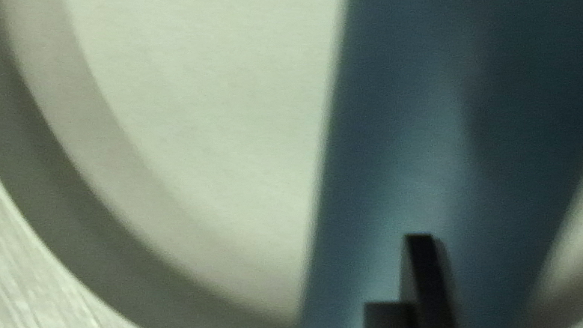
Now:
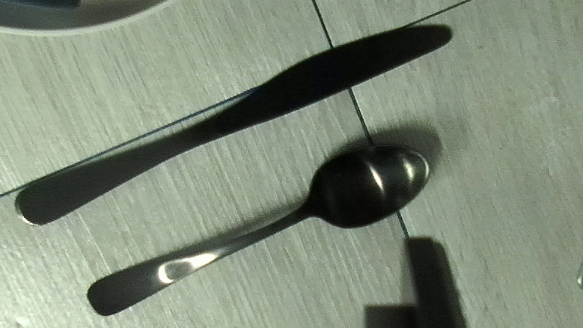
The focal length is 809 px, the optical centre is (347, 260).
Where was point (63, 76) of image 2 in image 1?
out of view
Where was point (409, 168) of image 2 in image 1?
out of view
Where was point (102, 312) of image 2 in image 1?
out of view
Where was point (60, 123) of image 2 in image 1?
out of view
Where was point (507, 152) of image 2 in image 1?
out of view
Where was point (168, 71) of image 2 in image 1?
out of view
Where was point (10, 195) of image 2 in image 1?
out of view
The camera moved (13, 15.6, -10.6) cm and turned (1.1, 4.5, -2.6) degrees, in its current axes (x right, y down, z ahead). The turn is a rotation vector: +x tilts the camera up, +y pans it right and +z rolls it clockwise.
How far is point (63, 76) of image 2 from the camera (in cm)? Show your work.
Match in image 1: out of view, so can't triangulate
Depth by eye ≈ 40.2 cm
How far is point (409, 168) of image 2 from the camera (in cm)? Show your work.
Match in image 1: out of view, so can't triangulate
Depth by eye ≈ 41.0 cm
